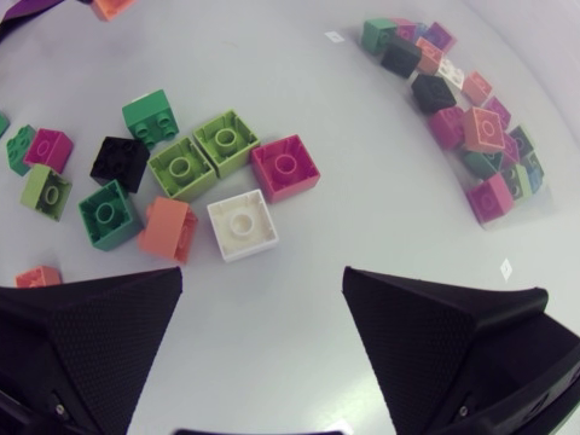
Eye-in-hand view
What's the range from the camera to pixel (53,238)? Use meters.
Roughly 0.145 meters.
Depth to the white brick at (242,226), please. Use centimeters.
Roughly 15.0 centimeters.
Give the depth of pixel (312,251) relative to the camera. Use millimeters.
Roughly 171 millimeters.
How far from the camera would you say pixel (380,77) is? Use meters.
Roughly 0.227 meters.
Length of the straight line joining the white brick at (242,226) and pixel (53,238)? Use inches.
Roughly 5.7 inches.
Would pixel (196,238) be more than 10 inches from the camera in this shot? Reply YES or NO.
NO.
